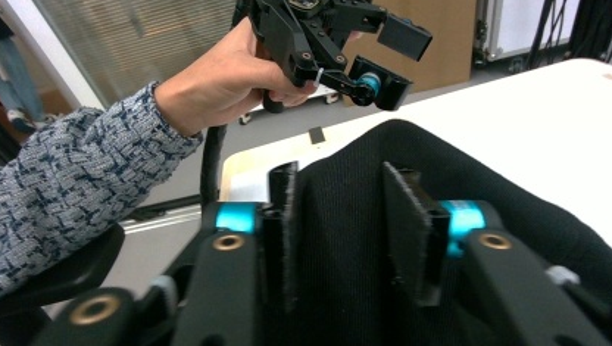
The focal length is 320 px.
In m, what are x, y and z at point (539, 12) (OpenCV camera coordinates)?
(1.174, -0.808, 1.587)

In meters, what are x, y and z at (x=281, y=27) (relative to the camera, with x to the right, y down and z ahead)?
(-0.016, -0.094, 0.206)

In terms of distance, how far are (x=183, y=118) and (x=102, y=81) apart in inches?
100.31

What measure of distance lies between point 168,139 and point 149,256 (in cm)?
131.0

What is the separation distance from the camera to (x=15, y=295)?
0.978ft

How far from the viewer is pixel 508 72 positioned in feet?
5.75

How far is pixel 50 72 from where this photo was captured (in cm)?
217.4

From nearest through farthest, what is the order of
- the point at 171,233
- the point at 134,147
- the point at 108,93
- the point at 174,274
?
the point at 174,274
the point at 134,147
the point at 171,233
the point at 108,93

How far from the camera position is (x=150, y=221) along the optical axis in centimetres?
152.4

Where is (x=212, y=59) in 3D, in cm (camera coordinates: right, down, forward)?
(-7.2, -8.8, 24.6)

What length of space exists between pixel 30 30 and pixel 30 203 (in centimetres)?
249.4

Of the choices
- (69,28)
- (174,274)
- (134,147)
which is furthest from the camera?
(69,28)

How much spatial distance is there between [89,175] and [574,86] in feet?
1.88

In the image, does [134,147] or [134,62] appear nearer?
[134,147]

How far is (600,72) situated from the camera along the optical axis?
0.46m

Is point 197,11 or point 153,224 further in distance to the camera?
point 197,11

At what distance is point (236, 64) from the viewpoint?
0.23 m

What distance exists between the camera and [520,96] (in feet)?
1.41

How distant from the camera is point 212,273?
6.1 centimetres

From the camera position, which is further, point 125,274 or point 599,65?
point 125,274

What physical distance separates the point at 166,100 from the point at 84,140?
0.09 m

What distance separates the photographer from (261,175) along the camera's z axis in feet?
1.41

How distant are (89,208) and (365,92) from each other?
0.26m
